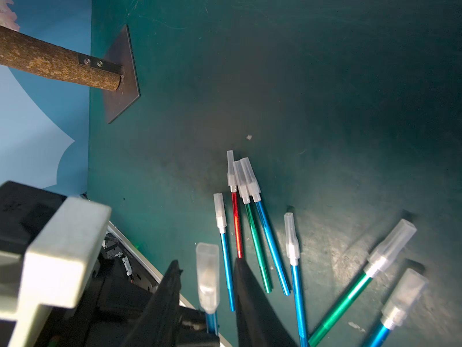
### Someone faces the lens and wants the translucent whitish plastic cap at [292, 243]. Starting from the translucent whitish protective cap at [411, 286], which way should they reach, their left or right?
right

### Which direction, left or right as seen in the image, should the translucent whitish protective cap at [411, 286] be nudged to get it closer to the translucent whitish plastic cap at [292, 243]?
left

